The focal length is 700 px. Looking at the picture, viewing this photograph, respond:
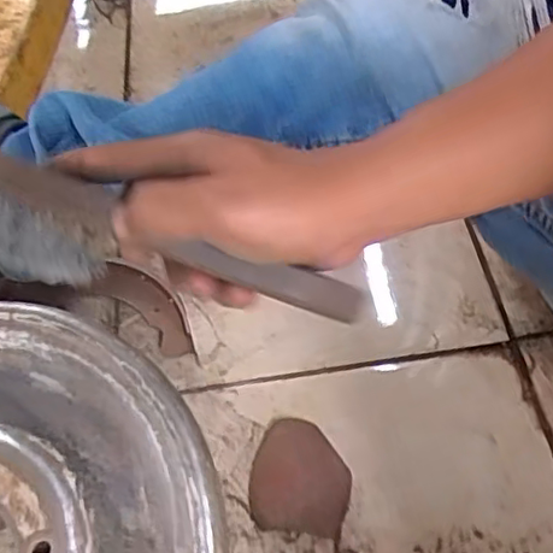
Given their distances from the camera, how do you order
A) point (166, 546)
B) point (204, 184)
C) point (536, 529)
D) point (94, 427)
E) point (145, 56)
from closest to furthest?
point (204, 184)
point (166, 546)
point (94, 427)
point (536, 529)
point (145, 56)

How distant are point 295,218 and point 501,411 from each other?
45.9 cm

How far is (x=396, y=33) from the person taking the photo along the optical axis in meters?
0.457

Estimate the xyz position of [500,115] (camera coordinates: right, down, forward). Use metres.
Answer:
(0.103, -0.074, 0.313)

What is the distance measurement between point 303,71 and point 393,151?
0.741 ft

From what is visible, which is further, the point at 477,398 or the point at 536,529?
the point at 477,398

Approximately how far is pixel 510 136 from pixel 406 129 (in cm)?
5.0

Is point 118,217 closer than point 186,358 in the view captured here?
Yes

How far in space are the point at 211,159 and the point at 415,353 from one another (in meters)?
0.467

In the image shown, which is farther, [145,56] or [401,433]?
[145,56]

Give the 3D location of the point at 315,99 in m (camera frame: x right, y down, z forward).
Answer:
(0.028, -0.129, 0.499)

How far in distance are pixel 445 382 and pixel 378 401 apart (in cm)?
7.0

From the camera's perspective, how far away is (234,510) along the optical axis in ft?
2.092

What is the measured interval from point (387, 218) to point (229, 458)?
40.8 centimetres

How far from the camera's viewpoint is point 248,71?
52.7cm

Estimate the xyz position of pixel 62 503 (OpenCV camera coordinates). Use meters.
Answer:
(-0.099, 0.104, 0.342)

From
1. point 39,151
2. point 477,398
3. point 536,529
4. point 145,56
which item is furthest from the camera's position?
point 145,56

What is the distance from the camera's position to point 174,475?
32.5 cm

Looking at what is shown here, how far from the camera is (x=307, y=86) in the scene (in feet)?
1.658

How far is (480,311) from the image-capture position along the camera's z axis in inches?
28.97

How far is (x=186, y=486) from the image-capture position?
0.322 metres

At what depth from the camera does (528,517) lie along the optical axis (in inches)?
24.37

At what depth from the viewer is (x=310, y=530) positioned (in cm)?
61.2
